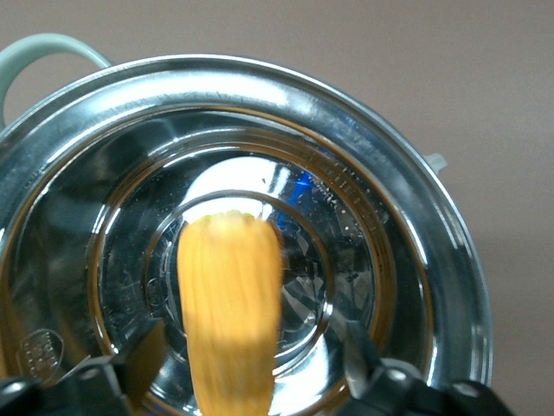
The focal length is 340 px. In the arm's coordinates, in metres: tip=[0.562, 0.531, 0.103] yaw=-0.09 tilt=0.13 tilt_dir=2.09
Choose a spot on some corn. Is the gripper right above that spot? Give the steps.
Corn: at (230, 304)
Going straight down, the gripper lands at: (258, 328)
Offset right in the picture: about -0.013 m
Offset up in the picture: about 0.012 m
Picture right, in the arm's axes = (cos(yaw), sin(yaw)) = (cos(-0.09), sin(-0.09)) = (0.996, -0.090)
Picture up, in the arm's axes = (-sin(yaw), cos(yaw)) = (0.090, 0.996)
Move = offset right * picture right + offset up * picture up = -0.013 * (0.996, -0.090) + 0.012 * (0.090, 0.996) = (-0.012, 0.013) m
Target = tip + move = (0.562, 0.531) + (-0.012, 0.013) = (0.550, 0.544) m
Distance to move = sqrt((-0.012)^2 + 0.013^2) = 0.018 m
Lined up (within 0.02 m)? 0.018 < 0.02, so yes
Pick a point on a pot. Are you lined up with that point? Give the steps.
Pot: at (415, 217)
Going straight down, the gripper lands at: (258, 328)
Offset right in the picture: about 0.070 m
Offset up in the picture: about 0.056 m
Picture right, in the arm's axes = (cos(yaw), sin(yaw)) = (cos(-0.09), sin(-0.09)) = (0.996, -0.090)
Picture up, in the arm's axes = (-sin(yaw), cos(yaw)) = (0.090, 0.996)
Move = offset right * picture right + offset up * picture up = 0.070 * (0.996, -0.090) + 0.056 * (0.090, 0.996) = (0.075, 0.049) m
Target = tip + move = (0.562, 0.531) + (0.075, 0.049) = (0.637, 0.580) m
Distance to move = sqrt(0.075^2 + 0.049^2) = 0.090 m
Lined up (within 0.02 m)? 0.090 >= 0.02, so no
